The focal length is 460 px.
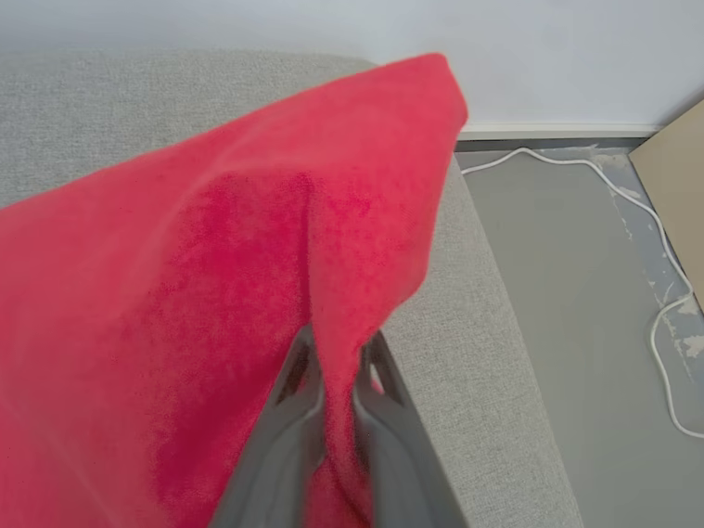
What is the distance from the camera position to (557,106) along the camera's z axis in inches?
29.60

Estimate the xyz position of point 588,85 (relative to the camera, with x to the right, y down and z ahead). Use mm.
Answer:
(371, -280, 719)

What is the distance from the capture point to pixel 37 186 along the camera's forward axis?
249 mm

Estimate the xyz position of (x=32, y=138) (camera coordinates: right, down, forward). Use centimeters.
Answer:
(-18.3, -7.2, 26.1)

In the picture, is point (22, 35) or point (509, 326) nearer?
point (509, 326)

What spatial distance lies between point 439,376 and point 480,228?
0.134m

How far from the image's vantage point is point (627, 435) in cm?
67.6

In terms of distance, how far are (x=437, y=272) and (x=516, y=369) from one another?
88 mm

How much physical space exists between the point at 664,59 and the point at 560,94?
16.3cm

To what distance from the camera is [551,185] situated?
2.747 ft

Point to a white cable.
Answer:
(655,324)

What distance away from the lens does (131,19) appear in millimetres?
429

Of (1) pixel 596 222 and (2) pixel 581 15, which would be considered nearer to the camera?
(2) pixel 581 15

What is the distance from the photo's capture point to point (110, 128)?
0.916 feet

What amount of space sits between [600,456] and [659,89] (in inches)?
24.35

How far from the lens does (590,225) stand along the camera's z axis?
2.715ft

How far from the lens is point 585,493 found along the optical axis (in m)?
0.622

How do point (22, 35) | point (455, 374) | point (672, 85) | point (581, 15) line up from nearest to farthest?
1. point (455, 374)
2. point (22, 35)
3. point (581, 15)
4. point (672, 85)
